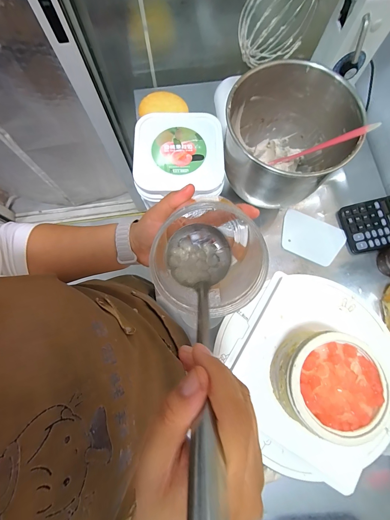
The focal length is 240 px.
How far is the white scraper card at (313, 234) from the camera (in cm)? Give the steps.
Edge pixels: (283, 220), (344, 245)
Physical span ≈ 15.7 cm
Apparent span = √((344 − 283)² + (245 − 220)²) = 66 px
Depth = focal length × physical span / apparent span = 240 × 15.7 / 66 = 57.1 cm
